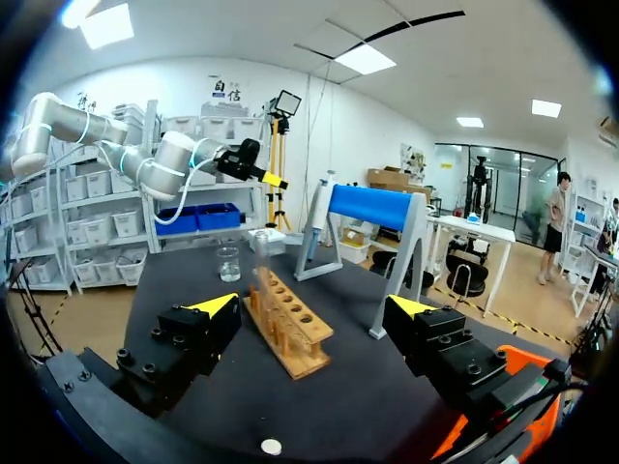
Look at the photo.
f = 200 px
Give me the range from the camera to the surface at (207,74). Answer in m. 1.73m
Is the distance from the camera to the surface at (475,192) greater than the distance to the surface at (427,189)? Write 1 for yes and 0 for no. 0
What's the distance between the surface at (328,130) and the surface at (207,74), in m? 1.95m
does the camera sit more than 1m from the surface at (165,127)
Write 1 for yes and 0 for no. 1
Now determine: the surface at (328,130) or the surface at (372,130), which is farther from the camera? the surface at (372,130)
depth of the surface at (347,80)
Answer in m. 2.65m
